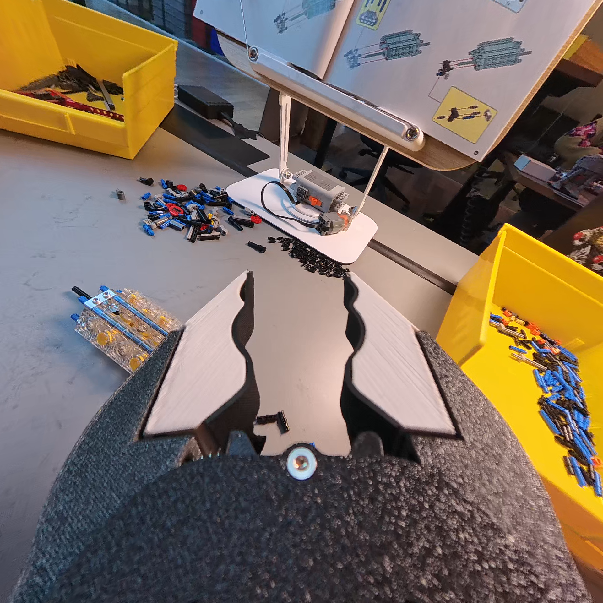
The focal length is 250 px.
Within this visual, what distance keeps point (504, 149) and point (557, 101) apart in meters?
2.075

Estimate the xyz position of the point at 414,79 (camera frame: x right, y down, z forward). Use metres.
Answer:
(0.107, -0.210, 0.240)

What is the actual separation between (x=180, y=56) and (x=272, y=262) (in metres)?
4.496

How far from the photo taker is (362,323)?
0.318 ft

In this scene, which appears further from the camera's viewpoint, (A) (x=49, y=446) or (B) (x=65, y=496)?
(A) (x=49, y=446)

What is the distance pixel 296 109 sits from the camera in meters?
2.279

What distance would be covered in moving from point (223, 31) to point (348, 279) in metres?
0.347

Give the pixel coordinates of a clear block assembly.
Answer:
(121, 323)

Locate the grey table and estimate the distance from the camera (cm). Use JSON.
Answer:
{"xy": [65, 228], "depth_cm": 25.9}

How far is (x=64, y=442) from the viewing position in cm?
15.8

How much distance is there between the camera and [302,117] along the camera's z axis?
2.434m

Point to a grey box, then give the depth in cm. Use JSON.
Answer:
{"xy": [320, 189], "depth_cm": 38.3}

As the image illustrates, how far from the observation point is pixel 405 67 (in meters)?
0.238

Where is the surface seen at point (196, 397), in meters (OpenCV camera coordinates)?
(-0.029, 0.026, 0.069)

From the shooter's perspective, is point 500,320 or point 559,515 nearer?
point 559,515

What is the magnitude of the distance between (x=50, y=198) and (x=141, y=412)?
1.140ft

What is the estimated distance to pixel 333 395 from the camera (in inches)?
8.98

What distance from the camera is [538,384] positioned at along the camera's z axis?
0.996 ft

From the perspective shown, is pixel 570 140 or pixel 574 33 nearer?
pixel 574 33

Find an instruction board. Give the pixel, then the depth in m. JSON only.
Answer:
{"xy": [424, 49], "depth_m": 0.231}

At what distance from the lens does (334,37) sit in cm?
24.5
